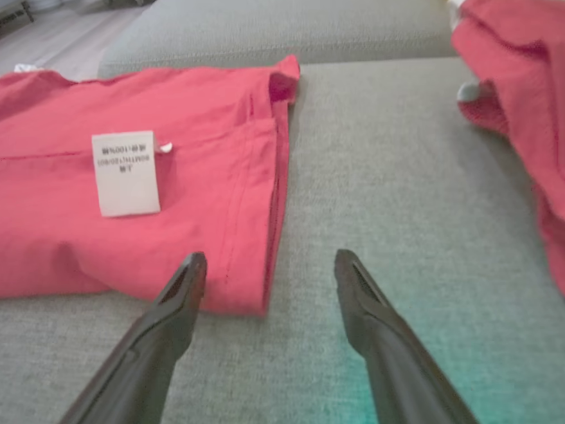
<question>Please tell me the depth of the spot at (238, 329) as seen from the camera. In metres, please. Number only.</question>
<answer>0.104</answer>
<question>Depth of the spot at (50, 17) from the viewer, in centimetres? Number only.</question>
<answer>235.4</answer>
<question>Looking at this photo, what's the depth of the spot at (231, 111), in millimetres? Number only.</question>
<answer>195</answer>
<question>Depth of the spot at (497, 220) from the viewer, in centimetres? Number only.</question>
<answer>13.3</answer>
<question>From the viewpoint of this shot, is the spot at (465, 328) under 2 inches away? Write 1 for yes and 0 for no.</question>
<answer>0</answer>
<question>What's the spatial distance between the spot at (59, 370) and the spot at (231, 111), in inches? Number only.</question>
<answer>6.1</answer>
